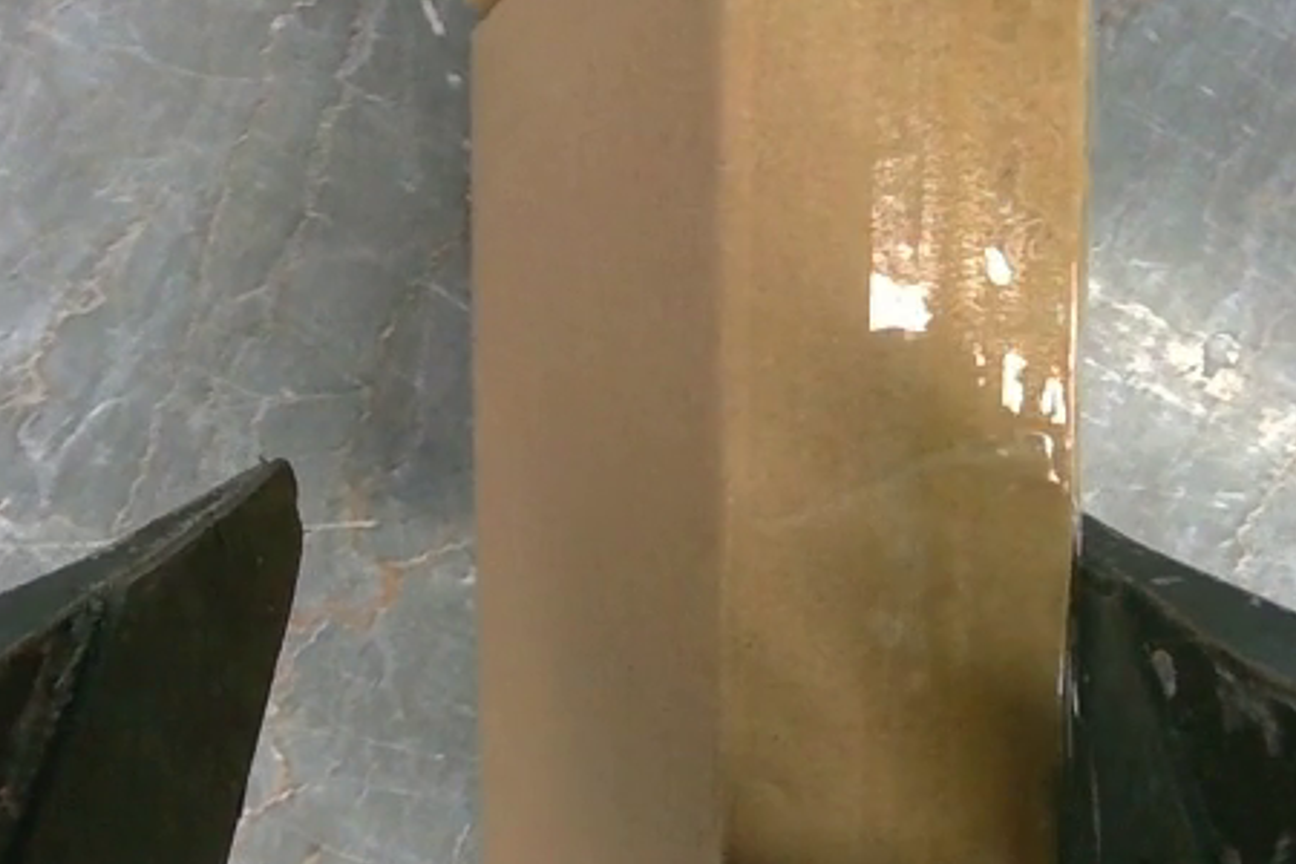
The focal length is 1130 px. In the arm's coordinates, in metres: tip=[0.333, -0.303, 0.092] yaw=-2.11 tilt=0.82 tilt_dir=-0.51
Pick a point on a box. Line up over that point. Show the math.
Box: at (790, 372)
Where the gripper would land: (616, 492)
Error right in the picture ≈ 0.016 m
Error up in the picture ≈ 0.019 m
Picture right, in the arm's axes = (cos(yaw), sin(yaw)) = (cos(-2.11), sin(-2.11)) = (-0.513, -0.858)
Picture up, in the arm's axes = (-sin(yaw), cos(yaw)) = (0.858, -0.513)
Move = error right × picture right + error up × picture up = 0.016 × (-0.513, -0.858) + 0.019 × (0.858, -0.513) = (0.008, -0.023) m
Goal = tip + move = (0.333, -0.303) + (0.008, -0.023) = (0.341, -0.326) m
Distance to move = √(0.008² + (-0.023)²) = 0.024 m
Lined up before moving (within 0.02 m)? 0.024 ≥ 0.02, so no
